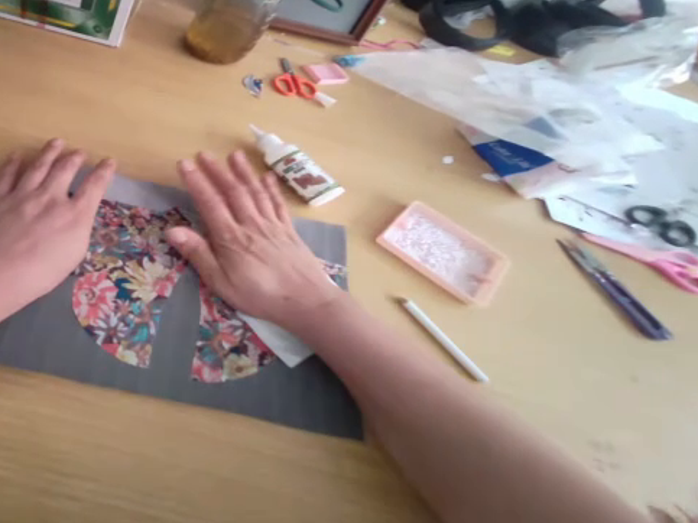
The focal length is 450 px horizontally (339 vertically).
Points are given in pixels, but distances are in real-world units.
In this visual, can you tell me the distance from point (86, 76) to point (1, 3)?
13.5 cm

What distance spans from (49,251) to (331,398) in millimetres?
223

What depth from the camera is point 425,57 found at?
68.1 cm

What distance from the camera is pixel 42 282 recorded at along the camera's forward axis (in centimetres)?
23.8

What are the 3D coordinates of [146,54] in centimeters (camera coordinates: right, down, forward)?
(-18.6, -28.4, 41.1)

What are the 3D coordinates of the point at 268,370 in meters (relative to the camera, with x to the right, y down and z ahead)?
(-0.053, 0.095, 0.342)

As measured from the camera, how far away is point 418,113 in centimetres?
60.0

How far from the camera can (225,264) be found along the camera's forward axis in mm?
326

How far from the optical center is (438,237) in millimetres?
501

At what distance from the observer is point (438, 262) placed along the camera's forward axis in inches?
19.17

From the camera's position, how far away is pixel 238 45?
0.451 metres

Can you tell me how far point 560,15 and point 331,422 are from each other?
87.7 centimetres

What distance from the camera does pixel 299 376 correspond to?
0.354 metres

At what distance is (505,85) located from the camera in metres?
0.742

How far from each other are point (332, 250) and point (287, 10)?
0.427m

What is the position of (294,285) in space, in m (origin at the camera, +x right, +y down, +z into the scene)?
(-0.034, 0.023, 0.337)
